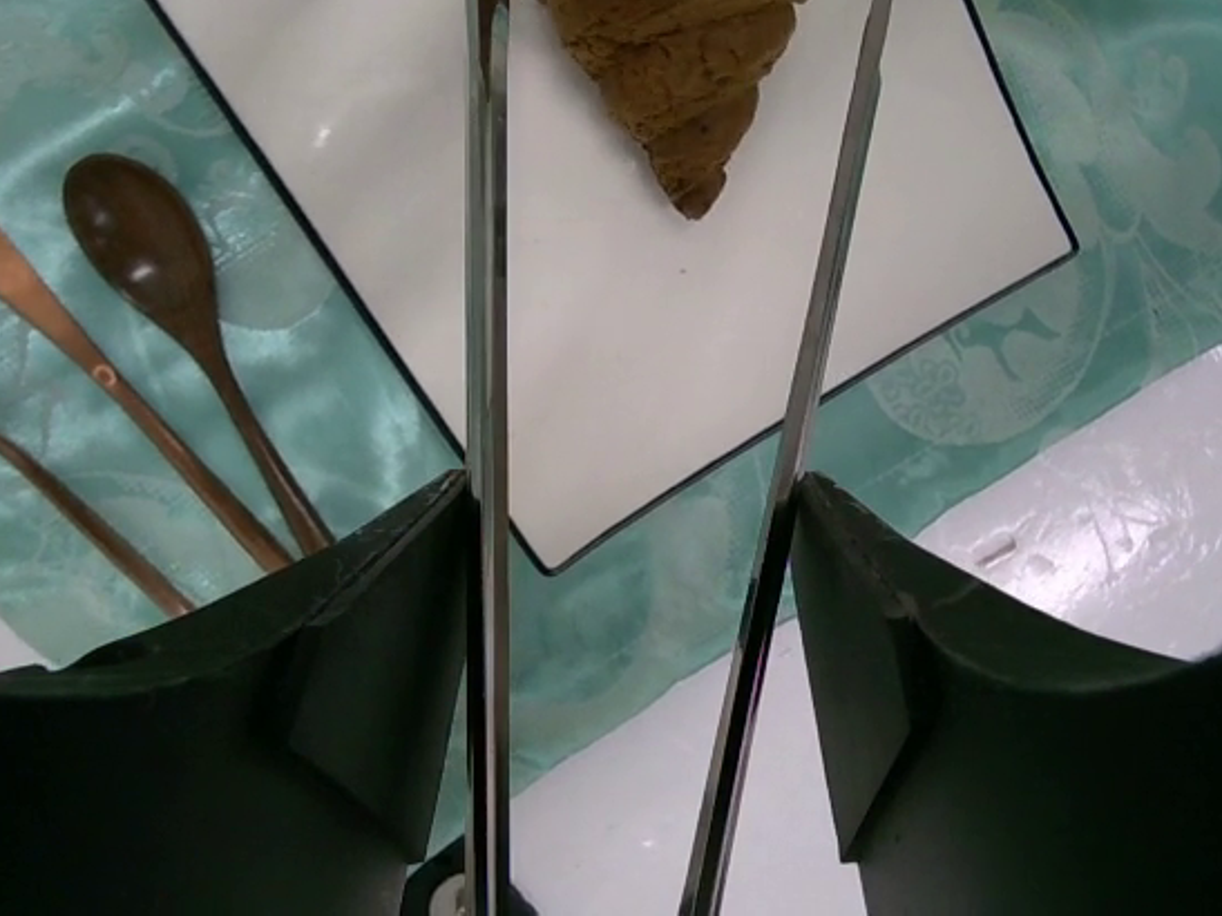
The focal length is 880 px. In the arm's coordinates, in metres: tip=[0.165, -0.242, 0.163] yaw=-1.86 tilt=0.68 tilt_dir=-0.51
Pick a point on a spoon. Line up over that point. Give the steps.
Spoon: at (135, 235)
Going straight down, the gripper lands at: (570, 345)
Error right in the image ~ -0.125 m
Error up in the image ~ 0.037 m
Image right, in the arm's axes = (cos(yaw), sin(yaw)) = (cos(-1.86), sin(-1.86)) = (-0.285, -0.958)
Image up, in the arm's axes = (-sin(yaw), cos(yaw)) = (0.958, -0.285)
Move = error right * image right + error up * image up = -0.125 * (-0.285, -0.958) + 0.037 * (0.958, -0.285) = (0.071, 0.109) m
New position = tip + move = (0.165, -0.242) + (0.071, 0.109) = (0.236, -0.133) m
Length of the move = sqrt(0.071**2 + 0.109**2) = 0.130 m
Already lined up (within 0.02 m)? 0.130 >= 0.02, so no
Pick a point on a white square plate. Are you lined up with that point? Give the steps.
White square plate: at (617, 338)
Going straight down, the gripper lands at: (570, 345)
Error right in the image ~ 0.015 m
Error up in the image ~ 0.001 m
Image right, in the arm's axes = (cos(yaw), sin(yaw)) = (cos(-1.86), sin(-1.86)) = (-0.285, -0.958)
Image up, in the arm's axes = (-sin(yaw), cos(yaw)) = (0.958, -0.285)
Move = error right * image right + error up * image up = 0.015 * (-0.285, -0.958) + 0.001 * (0.958, -0.285) = (-0.003, -0.015) m
New position = tip + move = (0.165, -0.242) + (-0.003, -0.015) = (0.162, -0.257) m
Length of the move = sqrt((-0.003)**2 + (-0.015)**2) = 0.015 m
Lined up (within 0.02 m)? 0.015 < 0.02, so yes
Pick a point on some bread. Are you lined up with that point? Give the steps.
Bread: at (680, 1)
Going straight down, the gripper lands at: (570, 345)
Error right in the image ~ 0.029 m
Error up in the image ~ 0.098 m
Image right, in the arm's axes = (cos(yaw), sin(yaw)) = (cos(-1.86), sin(-1.86)) = (-0.285, -0.958)
Image up, in the arm's axes = (-sin(yaw), cos(yaw)) = (0.958, -0.285)
Move = error right * image right + error up * image up = 0.029 * (-0.285, -0.958) + 0.098 * (0.958, -0.285) = (0.086, -0.056) m
New position = tip + move = (0.165, -0.242) + (0.086, -0.056) = (0.251, -0.298) m
Length of the move = sqrt(0.086**2 + (-0.056)**2) = 0.103 m
Lined up (within 0.02 m)? 0.103 >= 0.02, so no
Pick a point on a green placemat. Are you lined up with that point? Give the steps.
Green placemat: at (1106, 179)
Going straight down, the gripper lands at: (570, 345)
Error right in the image ~ 0.191 m
Error up in the image ~ 0.052 m
Image right, in the arm's axes = (cos(yaw), sin(yaw)) = (cos(-1.86), sin(-1.86)) = (-0.285, -0.958)
Image up, in the arm's axes = (-sin(yaw), cos(yaw)) = (0.958, -0.285)
Move = error right * image right + error up * image up = 0.191 * (-0.285, -0.958) + 0.052 * (0.958, -0.285) = (-0.005, -0.198) m
New position = tip + move = (0.165, -0.242) + (-0.005, -0.198) = (0.160, -0.440) m
Length of the move = sqrt((-0.005)**2 + (-0.198)**2) = 0.198 m
Lined up (within 0.02 m)? 0.198 >= 0.02, so no
